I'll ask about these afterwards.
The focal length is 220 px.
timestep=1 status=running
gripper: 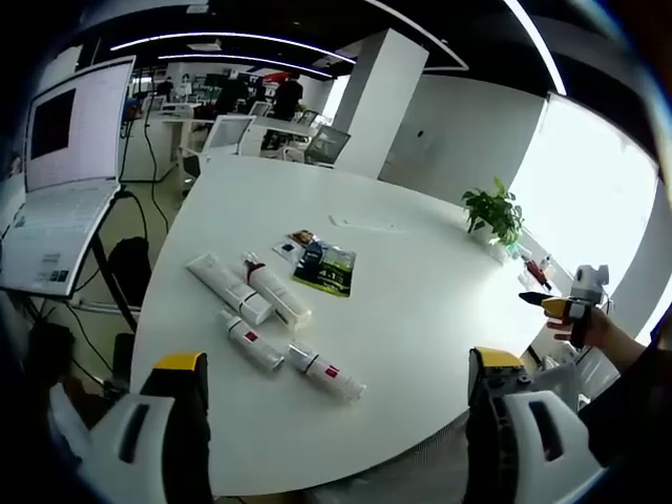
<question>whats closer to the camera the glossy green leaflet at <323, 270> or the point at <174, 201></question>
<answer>The glossy green leaflet at <323, 270>.</answer>
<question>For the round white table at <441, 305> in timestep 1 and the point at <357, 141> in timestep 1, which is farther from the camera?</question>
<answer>The point at <357, 141> in timestep 1.</answer>
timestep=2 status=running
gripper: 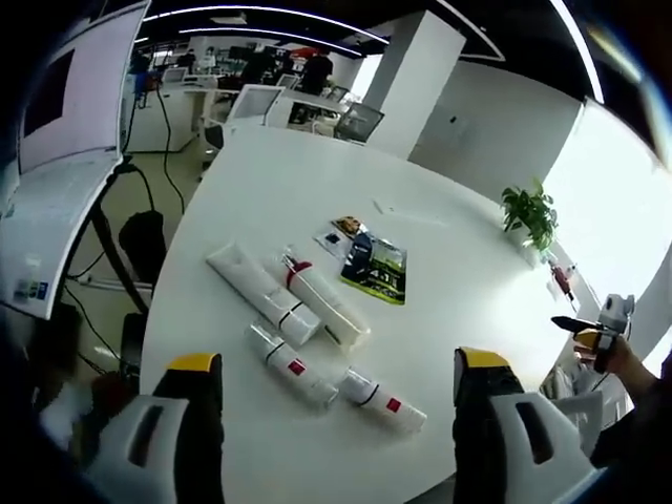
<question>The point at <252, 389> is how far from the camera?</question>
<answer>193 millimeters.</answer>
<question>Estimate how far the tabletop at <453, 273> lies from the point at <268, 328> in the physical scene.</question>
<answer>422 millimeters.</answer>
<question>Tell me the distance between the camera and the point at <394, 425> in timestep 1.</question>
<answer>237 millimeters.</answer>
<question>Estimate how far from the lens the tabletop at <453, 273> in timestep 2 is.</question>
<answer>476 millimeters.</answer>
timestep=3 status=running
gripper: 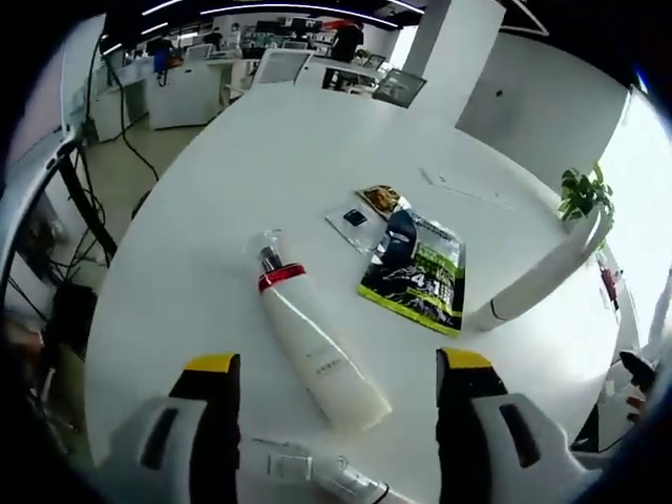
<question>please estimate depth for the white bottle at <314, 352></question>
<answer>130 millimeters.</answer>
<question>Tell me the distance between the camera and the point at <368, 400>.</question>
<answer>115 millimeters.</answer>
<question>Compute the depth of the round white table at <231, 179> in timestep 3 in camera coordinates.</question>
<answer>262 millimeters.</answer>
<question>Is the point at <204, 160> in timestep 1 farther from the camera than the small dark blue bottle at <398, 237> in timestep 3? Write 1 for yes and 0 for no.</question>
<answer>1</answer>
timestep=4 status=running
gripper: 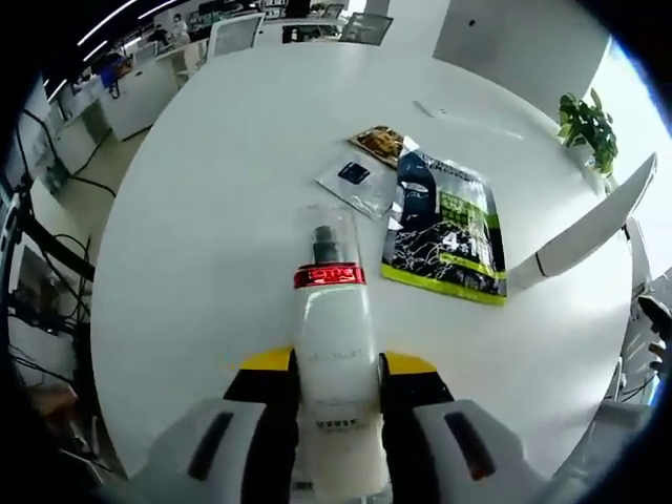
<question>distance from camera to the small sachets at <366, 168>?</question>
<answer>194 millimeters.</answer>
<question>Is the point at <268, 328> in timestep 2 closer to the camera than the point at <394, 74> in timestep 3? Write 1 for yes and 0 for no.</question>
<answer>1</answer>
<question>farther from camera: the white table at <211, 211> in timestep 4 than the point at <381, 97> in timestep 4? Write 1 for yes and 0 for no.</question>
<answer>0</answer>
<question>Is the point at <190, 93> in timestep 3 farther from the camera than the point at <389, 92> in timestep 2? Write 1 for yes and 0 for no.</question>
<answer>0</answer>
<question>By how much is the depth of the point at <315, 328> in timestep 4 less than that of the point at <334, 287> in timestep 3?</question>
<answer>105 millimeters.</answer>
